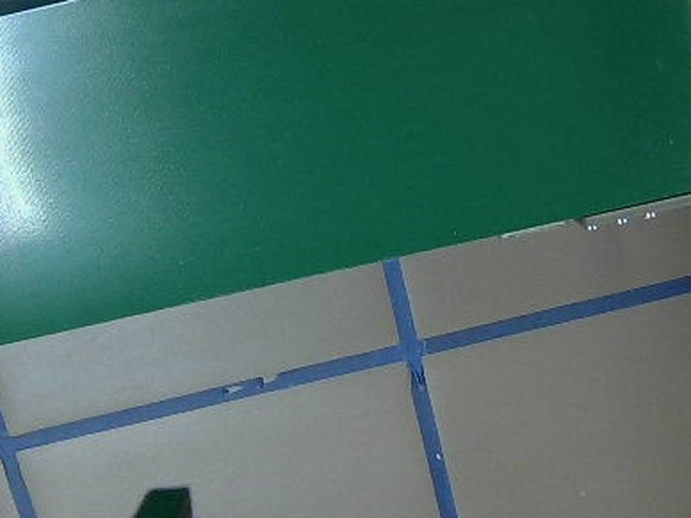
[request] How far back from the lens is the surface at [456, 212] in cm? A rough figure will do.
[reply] ~39cm.
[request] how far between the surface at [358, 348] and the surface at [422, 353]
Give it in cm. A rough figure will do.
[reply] ~4cm.
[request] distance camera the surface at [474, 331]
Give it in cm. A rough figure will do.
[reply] ~48cm.
